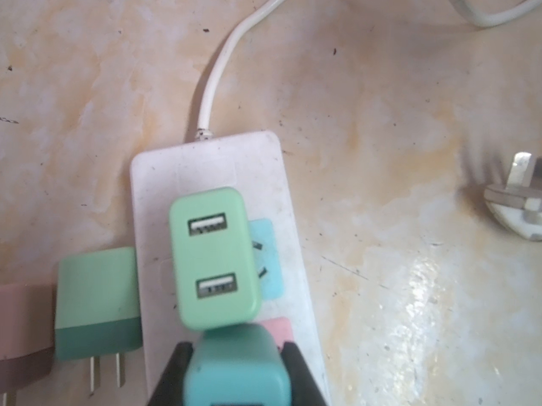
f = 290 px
Q: Quick one: depth of the seated green plug at (x=214, y=254), in cm?
A: 8.8
Q: Report the depth value at the teal plug at (x=235, y=365). [cm]
A: 6.8
Q: what depth is the power strip at (x=210, y=166) at
[cm]
A: 14.0
Q: With pixel (x=169, y=351) as zero, what's the depth of pixel (x=395, y=56), in cm?
A: 7.2
Q: Which one is closer to the lens, pixel (x=374, y=292) or pixel (x=89, y=293), in this image?
A: pixel (x=89, y=293)
Q: Pixel (x=226, y=138) — depth, in cm?
A: 14.4
